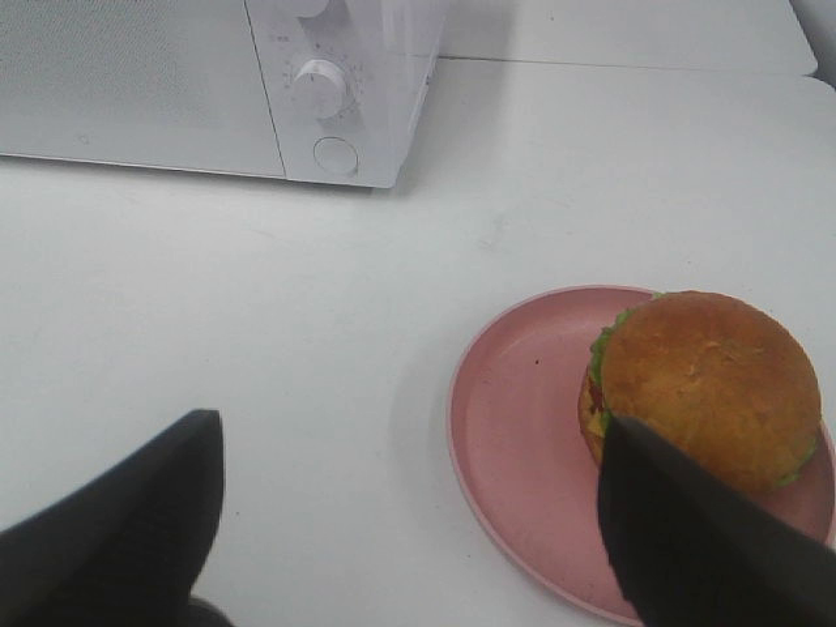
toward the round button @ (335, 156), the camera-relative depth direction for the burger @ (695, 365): farther
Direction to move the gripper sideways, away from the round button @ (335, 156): right.
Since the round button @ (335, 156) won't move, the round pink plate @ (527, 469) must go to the left in the image to meet it.
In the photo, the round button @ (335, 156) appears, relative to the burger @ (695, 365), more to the left.
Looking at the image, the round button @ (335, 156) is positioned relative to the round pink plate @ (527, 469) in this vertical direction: up.
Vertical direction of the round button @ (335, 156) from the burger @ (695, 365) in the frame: up
